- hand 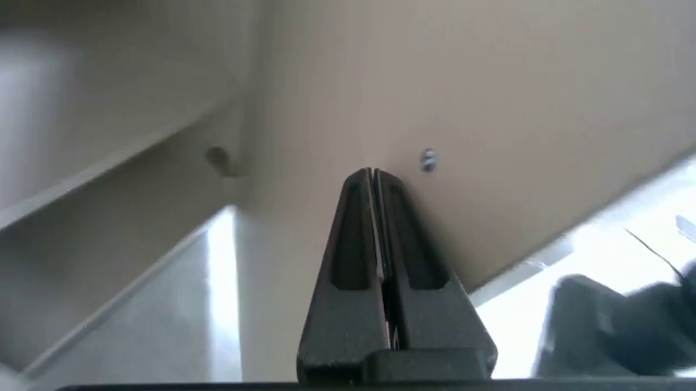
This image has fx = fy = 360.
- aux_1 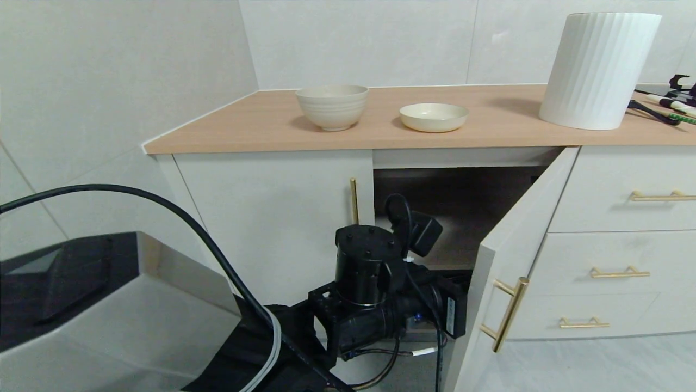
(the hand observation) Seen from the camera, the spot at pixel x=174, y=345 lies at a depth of 639 millimeters.
